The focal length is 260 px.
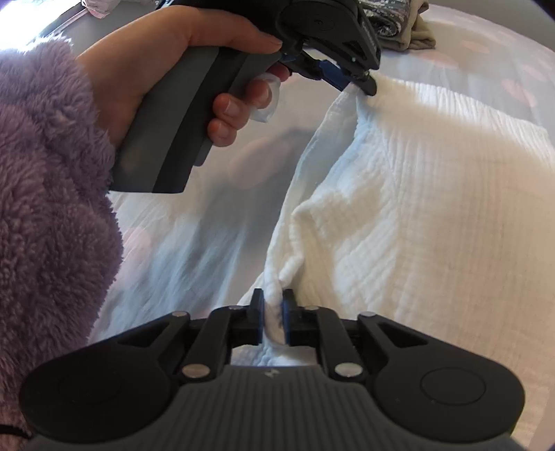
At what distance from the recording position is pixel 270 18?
0.344 ft

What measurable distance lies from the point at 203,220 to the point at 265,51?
16.5 cm

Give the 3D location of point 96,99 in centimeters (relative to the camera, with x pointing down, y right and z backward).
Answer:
(-5.9, -7.6, -8.2)

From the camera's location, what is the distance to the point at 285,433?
0.038m

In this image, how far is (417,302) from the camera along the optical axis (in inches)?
4.76

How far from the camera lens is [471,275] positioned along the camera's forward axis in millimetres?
129

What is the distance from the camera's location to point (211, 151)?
0.297 meters

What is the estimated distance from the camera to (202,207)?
0.252 m

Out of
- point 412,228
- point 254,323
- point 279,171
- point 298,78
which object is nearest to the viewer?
point 254,323

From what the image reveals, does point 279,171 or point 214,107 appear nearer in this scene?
point 214,107

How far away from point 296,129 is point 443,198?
0.603 feet

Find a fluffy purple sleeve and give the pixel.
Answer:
(48,207)

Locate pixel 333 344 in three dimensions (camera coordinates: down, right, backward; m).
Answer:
(0.032, 0.017, -0.069)

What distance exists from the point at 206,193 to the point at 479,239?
248mm

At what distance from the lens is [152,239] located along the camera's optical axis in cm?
25.2

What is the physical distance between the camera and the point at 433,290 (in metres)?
0.122

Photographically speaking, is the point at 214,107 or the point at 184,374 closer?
the point at 184,374

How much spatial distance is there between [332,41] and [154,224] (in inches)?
9.47
